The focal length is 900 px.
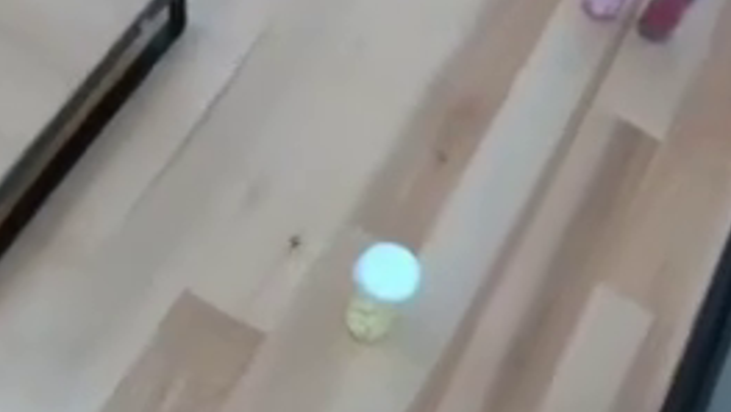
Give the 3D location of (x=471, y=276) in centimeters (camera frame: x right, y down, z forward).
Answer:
(5.3, 3.6, 45.6)

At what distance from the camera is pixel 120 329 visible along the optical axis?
1.357ft

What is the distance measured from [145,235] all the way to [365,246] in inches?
4.27

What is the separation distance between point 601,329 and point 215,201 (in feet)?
0.67

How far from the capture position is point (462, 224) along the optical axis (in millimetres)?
469

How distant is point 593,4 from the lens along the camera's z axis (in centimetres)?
54.7

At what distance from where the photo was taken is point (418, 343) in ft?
1.43

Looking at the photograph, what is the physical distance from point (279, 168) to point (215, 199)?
0.122ft

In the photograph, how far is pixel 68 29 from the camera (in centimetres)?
43.1

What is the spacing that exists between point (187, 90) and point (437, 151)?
136 mm

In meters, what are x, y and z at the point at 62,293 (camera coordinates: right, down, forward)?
(-0.143, 0.041, 0.418)

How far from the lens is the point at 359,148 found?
18.90 inches

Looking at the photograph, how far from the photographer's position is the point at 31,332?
0.41 meters

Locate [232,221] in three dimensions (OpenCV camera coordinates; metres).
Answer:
(-0.067, 0.008, 0.449)

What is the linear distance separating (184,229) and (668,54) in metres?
0.30

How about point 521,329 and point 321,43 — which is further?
point 321,43

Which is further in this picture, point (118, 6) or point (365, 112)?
point (365, 112)

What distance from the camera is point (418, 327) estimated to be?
43.9 centimetres

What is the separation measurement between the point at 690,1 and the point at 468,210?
180 mm

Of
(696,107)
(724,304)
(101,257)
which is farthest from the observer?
(696,107)

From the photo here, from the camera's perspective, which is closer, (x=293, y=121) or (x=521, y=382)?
(x=521, y=382)

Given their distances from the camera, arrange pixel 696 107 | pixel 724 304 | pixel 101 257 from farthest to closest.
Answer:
pixel 696 107
pixel 724 304
pixel 101 257

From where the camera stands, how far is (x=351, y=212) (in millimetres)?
462
